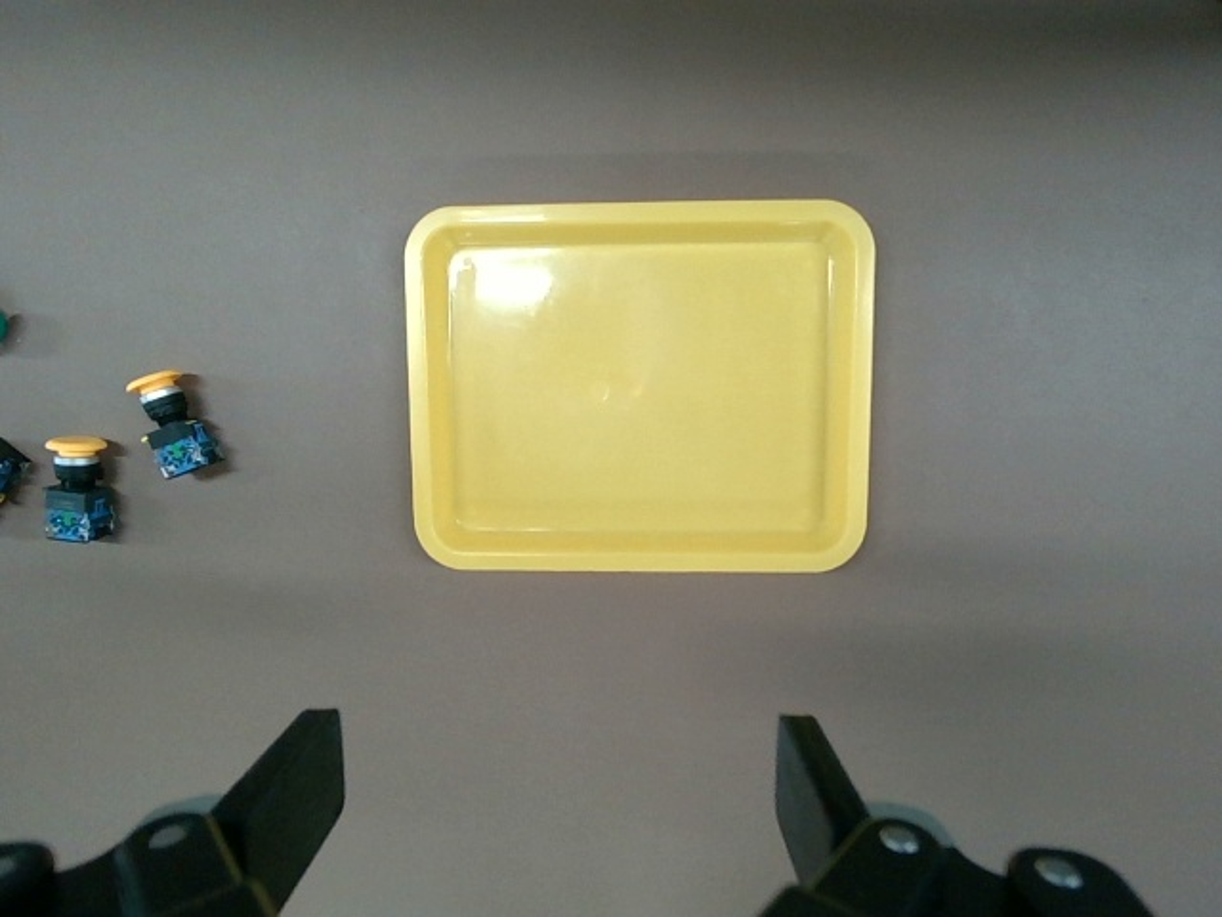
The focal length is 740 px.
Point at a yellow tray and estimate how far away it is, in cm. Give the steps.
Position in the image: (640, 383)
Edges: (409, 385), (871, 385)
Size in pixels = 871 - 409 = 462 px
Physical size: about 33.7 cm
Distance = focal length * physical size / size in pixels = 740 * 33.7 / 462 = 54.0 cm
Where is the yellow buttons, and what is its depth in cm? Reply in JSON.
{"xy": [77, 488], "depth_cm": 56.7}
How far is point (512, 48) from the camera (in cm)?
53.7
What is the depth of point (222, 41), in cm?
54.9
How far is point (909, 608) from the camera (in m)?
0.565
